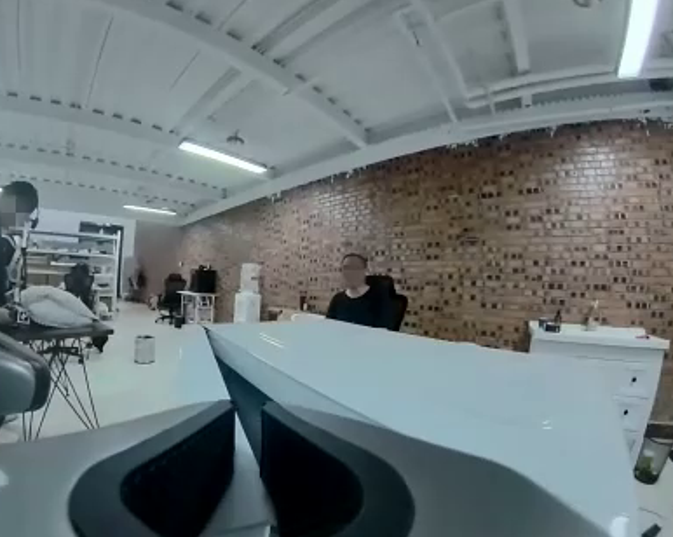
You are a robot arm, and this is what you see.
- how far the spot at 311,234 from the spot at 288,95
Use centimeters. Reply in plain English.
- The straight-line distance between the spot at 311,234 and the spot at 288,95 is 179 cm.
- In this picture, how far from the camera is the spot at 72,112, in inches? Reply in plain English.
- Measured from the camera, the spot at 72,112 is 67 in away.
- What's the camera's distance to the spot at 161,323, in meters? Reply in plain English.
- In this image, the depth of the spot at 161,323 is roughly 4.17 m.
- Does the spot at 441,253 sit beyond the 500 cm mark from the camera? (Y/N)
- N.
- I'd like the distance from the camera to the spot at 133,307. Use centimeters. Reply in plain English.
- The z-distance from the camera to the spot at 133,307 is 431 cm.
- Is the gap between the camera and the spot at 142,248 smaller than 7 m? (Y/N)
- Y.
